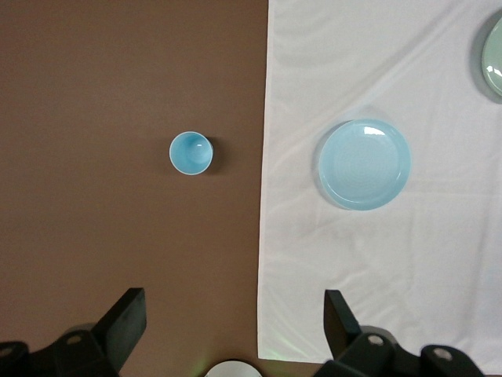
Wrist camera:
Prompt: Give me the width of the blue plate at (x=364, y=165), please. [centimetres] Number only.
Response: 19.0

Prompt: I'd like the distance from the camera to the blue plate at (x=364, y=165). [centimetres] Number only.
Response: 61.3

